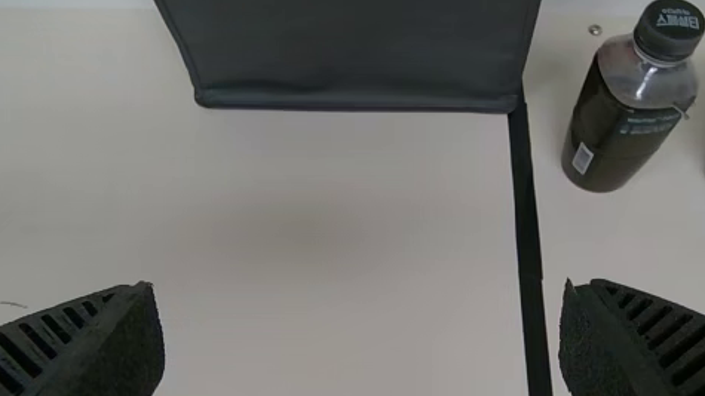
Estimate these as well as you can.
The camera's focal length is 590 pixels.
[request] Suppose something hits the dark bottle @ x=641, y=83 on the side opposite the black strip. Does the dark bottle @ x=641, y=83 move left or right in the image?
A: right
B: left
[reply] B
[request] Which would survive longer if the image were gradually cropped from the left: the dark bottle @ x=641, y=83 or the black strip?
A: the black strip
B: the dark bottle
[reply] B
